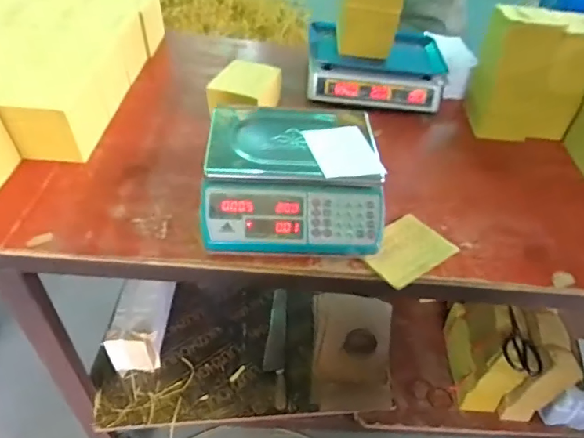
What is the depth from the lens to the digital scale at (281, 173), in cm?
83.7
